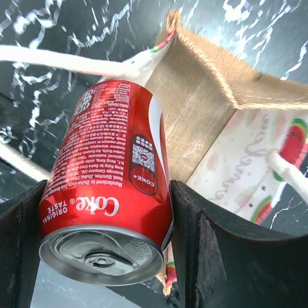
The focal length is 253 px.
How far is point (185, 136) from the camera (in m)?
0.330
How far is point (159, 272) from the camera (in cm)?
12.0
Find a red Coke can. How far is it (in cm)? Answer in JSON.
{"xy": [109, 168], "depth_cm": 11.1}
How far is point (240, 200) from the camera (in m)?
0.230
